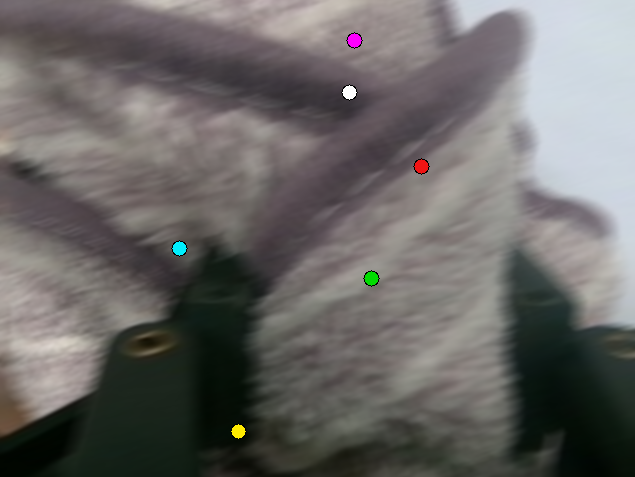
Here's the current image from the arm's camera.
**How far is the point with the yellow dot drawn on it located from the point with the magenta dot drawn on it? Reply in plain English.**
I get 6.1 centimetres.

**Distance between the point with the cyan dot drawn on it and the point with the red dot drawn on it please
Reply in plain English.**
Around 3.9 centimetres, point to point.

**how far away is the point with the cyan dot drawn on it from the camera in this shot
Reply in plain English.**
Close to 8.5 centimetres.

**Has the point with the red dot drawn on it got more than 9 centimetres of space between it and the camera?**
Nope.

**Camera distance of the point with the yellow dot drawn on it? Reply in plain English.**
Depth: 7.3 centimetres.

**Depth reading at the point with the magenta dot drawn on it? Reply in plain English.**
It's about 8.4 centimetres away.

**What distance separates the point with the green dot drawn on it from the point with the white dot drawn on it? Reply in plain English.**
~2.6 centimetres

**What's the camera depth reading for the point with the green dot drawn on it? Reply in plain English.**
Around 7.0 centimetres.

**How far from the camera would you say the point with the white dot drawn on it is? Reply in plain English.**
I'd estimate 7.4 centimetres.

